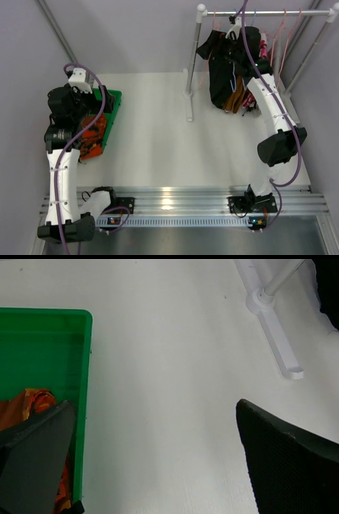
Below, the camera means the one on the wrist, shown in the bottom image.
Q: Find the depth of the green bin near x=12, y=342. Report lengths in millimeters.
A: Maybe 501 mm.
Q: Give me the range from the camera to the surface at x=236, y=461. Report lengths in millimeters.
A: Looks like 495 mm.
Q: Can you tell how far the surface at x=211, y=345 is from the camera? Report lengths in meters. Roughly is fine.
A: 0.56 m, roughly.
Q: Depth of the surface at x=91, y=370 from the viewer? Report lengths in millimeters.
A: Its depth is about 510 mm.
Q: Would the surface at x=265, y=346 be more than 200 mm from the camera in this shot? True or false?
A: True
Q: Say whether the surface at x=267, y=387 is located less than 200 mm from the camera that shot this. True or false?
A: False
